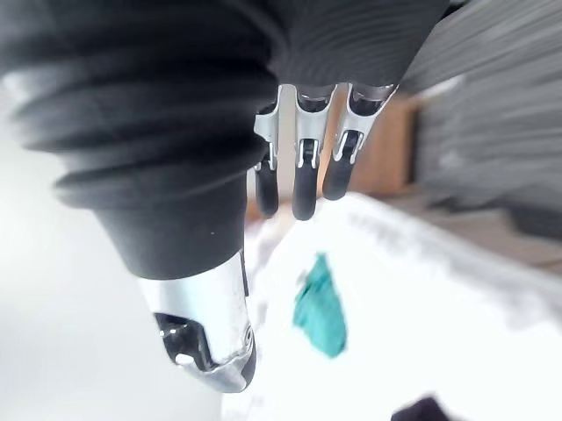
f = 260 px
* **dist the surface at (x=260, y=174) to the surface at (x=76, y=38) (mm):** 126
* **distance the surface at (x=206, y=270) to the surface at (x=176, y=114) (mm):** 44
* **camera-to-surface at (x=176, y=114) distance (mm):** 47
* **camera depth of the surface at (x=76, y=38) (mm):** 37
